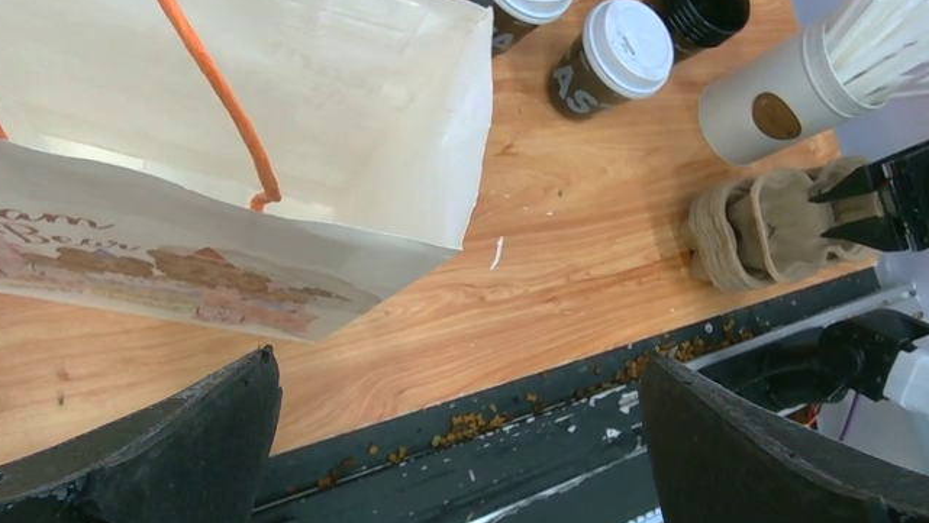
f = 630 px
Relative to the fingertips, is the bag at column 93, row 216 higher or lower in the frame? higher
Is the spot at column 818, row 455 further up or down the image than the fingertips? down
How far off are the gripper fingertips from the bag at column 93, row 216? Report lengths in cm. roughly 17.4 cm
